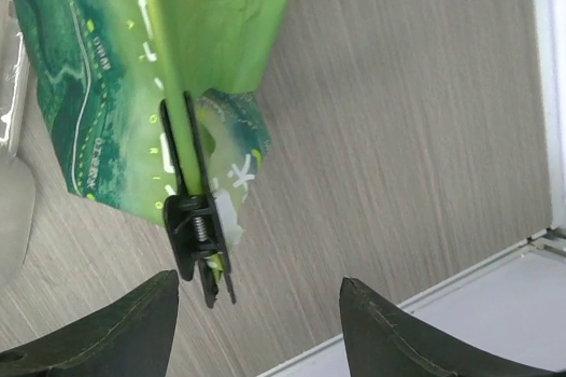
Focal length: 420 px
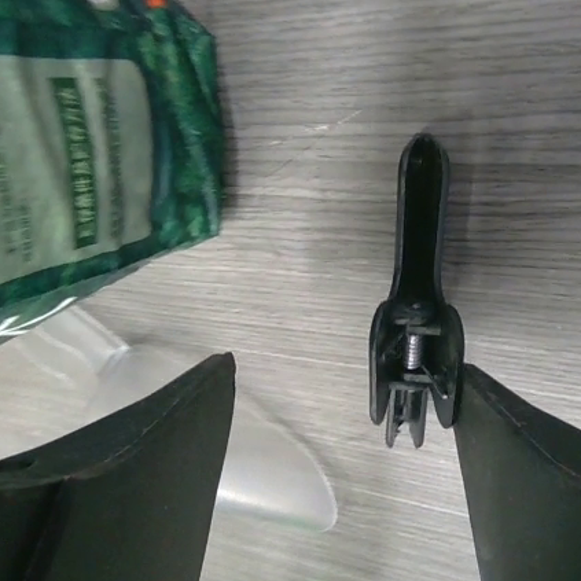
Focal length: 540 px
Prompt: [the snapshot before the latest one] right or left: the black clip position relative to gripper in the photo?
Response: left

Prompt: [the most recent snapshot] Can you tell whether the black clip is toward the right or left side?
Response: right

